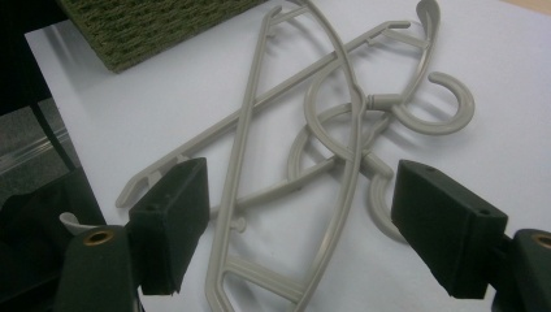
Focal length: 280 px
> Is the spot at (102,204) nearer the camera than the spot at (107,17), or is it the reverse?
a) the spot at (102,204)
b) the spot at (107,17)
a
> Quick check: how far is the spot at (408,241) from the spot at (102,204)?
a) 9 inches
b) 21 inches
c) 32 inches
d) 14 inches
a
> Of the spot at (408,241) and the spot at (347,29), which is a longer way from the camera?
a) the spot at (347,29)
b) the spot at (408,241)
a
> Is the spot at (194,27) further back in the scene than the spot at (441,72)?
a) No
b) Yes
b
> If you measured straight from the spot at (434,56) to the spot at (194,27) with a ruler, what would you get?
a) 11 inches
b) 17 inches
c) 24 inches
a
